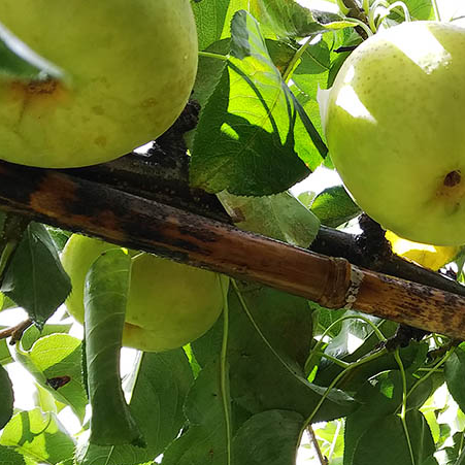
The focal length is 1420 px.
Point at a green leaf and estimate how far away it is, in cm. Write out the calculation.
Location: (108, 351)
Edges: (104, 252), (110, 445)
Apparent size = √((110 - 104)² + (445 - 252)²) = 193 px
Physical size ≈ 7.9 cm
Distance from the camera = focal length × physical size / apparent size = 1420 × 7.9 / 193 = 58.1 cm
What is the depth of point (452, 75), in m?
0.543
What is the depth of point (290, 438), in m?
0.671
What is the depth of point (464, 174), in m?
0.557
